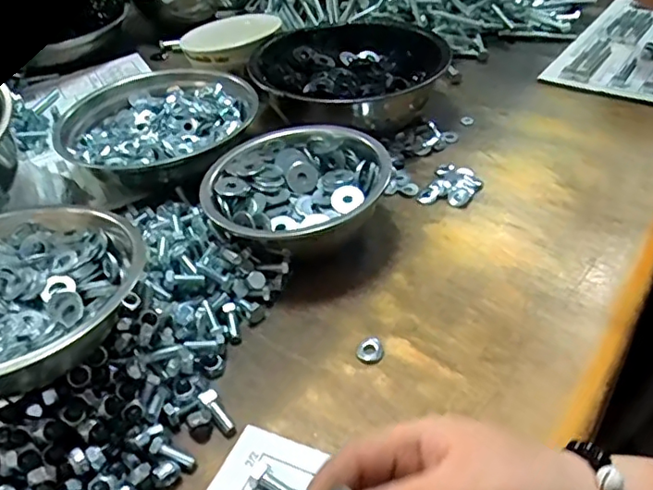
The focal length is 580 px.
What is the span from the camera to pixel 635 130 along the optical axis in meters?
0.678

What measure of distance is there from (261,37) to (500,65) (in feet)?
1.144

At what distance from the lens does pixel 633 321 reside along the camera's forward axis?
0.467 metres

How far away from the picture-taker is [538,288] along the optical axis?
19.77 inches

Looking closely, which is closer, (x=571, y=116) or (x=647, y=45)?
(x=571, y=116)

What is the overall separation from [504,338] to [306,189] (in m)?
0.228

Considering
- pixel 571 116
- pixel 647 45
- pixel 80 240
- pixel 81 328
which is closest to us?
pixel 81 328

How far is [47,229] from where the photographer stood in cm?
46.2

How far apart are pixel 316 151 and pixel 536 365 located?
28.7 cm

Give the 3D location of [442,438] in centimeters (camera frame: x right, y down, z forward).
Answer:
(4.9, 8.2, 24.7)

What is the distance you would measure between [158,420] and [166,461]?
0.115 feet

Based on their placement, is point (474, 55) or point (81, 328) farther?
point (474, 55)

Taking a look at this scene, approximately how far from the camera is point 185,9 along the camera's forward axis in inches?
39.05

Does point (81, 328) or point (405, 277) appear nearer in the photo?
point (81, 328)

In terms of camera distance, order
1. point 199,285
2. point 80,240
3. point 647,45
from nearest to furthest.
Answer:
1. point 80,240
2. point 199,285
3. point 647,45

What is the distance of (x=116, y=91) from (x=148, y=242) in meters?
0.258

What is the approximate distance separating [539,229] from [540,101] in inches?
10.60

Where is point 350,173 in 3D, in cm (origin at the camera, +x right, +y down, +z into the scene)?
(2.3, -6.8, 55.7)

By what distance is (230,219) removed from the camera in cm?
51.3

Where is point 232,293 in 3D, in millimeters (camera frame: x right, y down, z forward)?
(-80, 42, 499)

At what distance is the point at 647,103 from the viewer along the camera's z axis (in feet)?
2.427

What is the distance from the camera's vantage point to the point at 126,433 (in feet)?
1.286

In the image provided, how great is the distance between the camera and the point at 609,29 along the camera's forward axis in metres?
0.895
